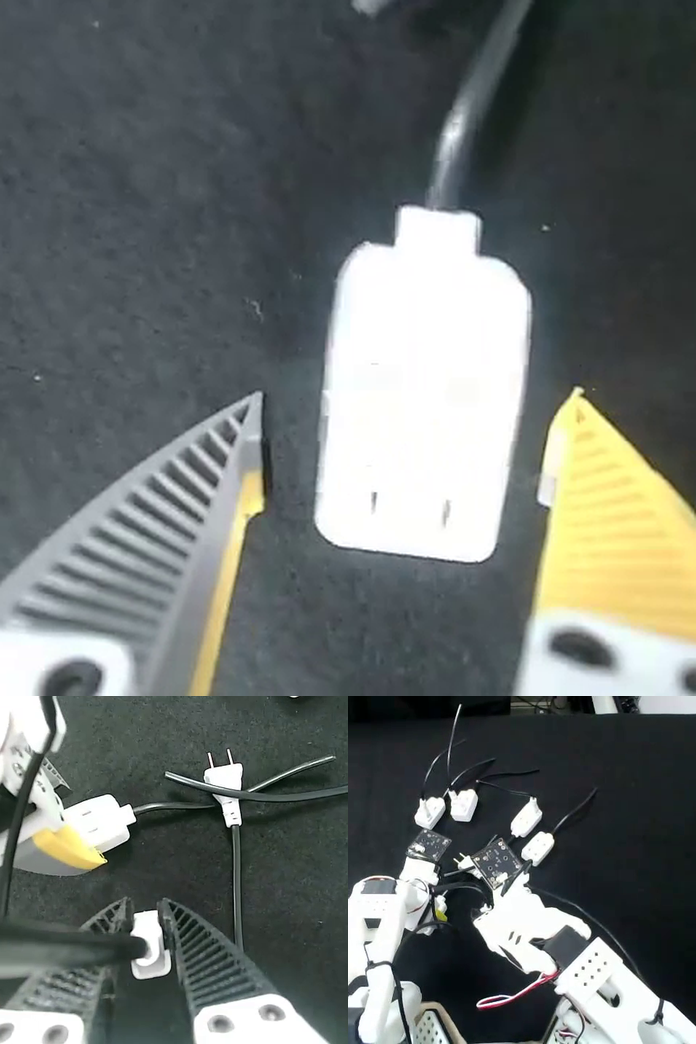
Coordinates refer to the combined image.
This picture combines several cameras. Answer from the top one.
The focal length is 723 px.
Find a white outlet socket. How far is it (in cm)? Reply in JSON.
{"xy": [421, 395], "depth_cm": 11.4}
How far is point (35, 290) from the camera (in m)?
0.138
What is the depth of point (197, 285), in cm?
13.4
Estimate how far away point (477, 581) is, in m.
0.144
